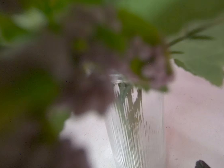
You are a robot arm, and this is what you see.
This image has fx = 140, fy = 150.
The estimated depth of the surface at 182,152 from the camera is twenty-two centimetres.
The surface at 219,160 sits twenty centimetres from the camera.
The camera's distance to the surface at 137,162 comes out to seventeen centimetres.
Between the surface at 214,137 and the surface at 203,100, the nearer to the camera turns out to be the surface at 214,137.
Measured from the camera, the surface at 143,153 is sixteen centimetres away.
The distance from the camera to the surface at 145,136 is fifteen centimetres.
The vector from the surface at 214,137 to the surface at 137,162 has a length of seventeen centimetres.
